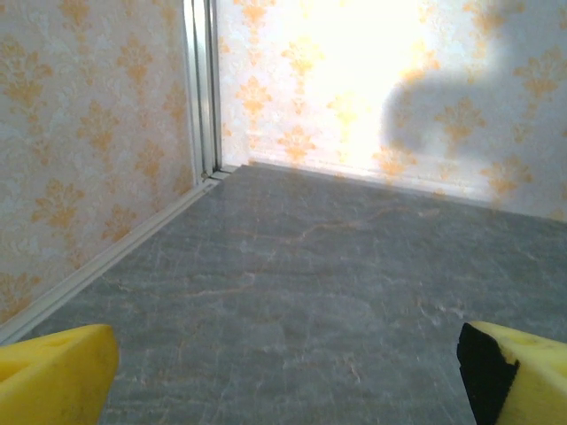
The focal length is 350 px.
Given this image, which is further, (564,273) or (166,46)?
(166,46)

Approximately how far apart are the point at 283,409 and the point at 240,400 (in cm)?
2.7

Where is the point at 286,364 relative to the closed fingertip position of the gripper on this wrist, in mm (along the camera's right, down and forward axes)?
(4, 66, 138)

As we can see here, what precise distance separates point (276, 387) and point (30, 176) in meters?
0.279

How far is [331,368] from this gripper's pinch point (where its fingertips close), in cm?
15.7

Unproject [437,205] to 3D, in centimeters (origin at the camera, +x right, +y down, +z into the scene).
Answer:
(20.3, -1.0, 44.6)

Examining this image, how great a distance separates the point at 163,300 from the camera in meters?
0.280

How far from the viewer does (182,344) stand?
0.243 meters

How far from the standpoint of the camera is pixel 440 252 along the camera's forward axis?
353mm

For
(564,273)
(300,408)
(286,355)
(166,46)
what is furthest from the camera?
(166,46)

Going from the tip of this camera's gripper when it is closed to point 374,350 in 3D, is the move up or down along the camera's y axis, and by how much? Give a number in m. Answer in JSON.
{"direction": "down", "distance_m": 0.062}

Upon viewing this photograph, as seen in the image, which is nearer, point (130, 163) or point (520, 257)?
point (520, 257)

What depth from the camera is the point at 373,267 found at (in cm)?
32.8

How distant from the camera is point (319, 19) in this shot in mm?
442

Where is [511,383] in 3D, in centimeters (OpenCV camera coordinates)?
(4.8, 3.5, 7.2)

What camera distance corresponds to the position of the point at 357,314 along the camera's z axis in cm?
27.4

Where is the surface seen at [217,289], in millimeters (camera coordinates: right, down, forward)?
(-52, 65, 294)

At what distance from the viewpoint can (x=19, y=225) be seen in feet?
1.008

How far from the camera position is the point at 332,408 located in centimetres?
20.7

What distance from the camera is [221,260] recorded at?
1.079 ft

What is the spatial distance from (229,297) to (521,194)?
0.403 m

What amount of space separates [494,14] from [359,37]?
0.148 metres

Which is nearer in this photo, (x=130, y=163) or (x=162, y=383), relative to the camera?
(x=162, y=383)

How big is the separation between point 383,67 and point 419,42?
0.159 feet

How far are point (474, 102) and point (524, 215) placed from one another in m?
0.154

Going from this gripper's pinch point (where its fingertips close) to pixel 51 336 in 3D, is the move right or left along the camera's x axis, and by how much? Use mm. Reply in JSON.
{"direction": "left", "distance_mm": 58}

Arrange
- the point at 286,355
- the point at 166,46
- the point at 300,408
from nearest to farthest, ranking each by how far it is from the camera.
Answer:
the point at 300,408, the point at 286,355, the point at 166,46
